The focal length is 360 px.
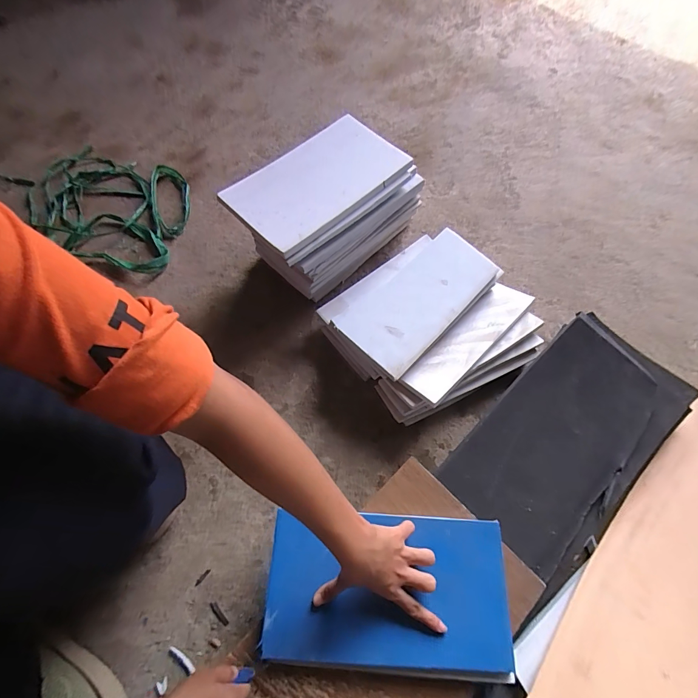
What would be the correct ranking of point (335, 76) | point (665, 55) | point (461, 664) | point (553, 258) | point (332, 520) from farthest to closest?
point (665, 55) > point (335, 76) > point (553, 258) > point (461, 664) > point (332, 520)

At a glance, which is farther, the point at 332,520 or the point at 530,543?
the point at 530,543

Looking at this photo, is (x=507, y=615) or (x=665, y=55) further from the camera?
(x=665, y=55)

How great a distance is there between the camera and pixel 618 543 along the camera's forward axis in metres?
0.511

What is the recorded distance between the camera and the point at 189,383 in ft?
0.749

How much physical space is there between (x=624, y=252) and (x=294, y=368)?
734mm

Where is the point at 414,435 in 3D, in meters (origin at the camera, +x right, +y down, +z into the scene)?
(0.107, 0.142, 0.591)

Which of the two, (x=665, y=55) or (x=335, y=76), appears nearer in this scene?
(x=335, y=76)

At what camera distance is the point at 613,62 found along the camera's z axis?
108.0 cm

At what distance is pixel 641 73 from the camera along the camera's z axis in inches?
41.96

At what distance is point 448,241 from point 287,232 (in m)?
0.287

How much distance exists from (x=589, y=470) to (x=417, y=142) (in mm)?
800

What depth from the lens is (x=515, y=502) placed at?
501 millimetres

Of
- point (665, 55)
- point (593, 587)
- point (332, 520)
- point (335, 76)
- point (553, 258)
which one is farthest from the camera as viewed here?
point (665, 55)

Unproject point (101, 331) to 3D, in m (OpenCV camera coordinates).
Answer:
(-0.132, -0.010, 0.192)

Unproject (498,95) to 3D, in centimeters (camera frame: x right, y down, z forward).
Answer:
(40.2, -68.1, 96.6)

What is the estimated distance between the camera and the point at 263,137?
2.814ft

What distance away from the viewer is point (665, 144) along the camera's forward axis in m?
0.936

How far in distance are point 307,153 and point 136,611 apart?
2.332 ft

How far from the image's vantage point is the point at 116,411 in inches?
8.27

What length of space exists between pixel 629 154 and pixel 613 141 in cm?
5.5

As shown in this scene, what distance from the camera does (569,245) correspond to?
754 mm

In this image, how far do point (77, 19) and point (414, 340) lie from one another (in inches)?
55.62
